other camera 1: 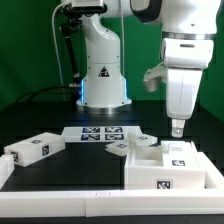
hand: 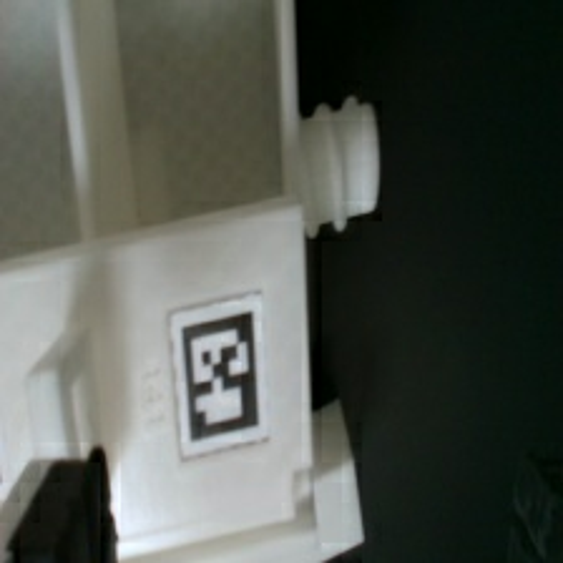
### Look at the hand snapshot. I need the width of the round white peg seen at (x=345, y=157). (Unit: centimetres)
2.5

